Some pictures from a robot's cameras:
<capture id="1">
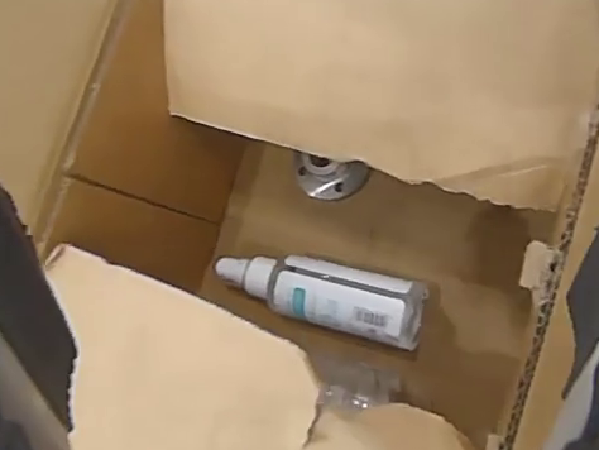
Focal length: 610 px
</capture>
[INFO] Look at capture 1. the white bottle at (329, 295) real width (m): 0.040
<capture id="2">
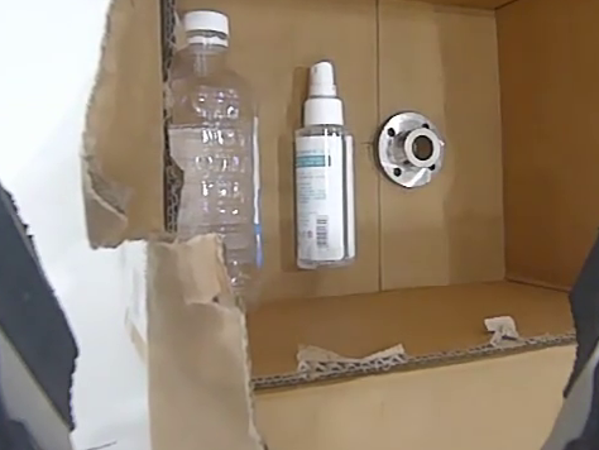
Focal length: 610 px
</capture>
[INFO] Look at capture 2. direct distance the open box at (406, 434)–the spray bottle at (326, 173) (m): 0.181
